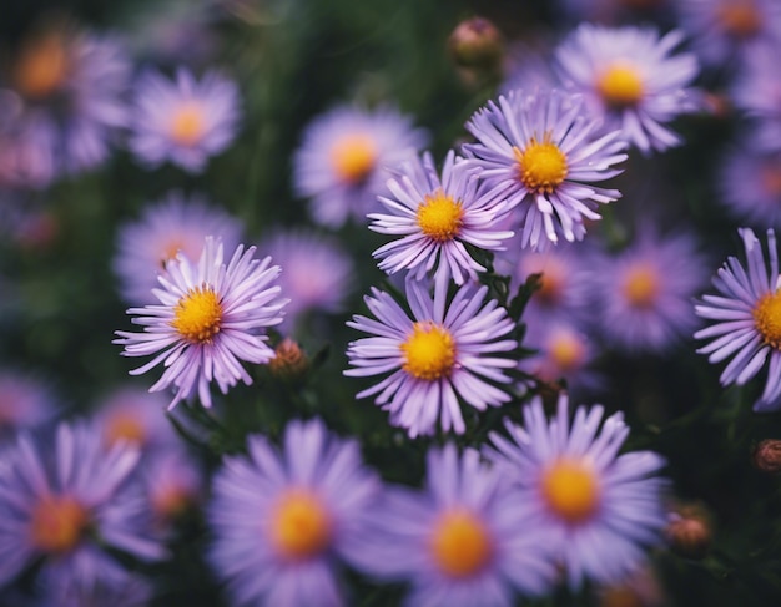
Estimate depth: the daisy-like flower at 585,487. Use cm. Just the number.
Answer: 17.0
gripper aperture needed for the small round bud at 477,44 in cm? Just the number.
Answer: 1.0
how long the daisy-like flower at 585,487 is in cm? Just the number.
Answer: 2.8
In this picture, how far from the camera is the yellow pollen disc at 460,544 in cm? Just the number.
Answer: 16.4
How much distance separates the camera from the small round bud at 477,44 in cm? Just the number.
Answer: 24.0
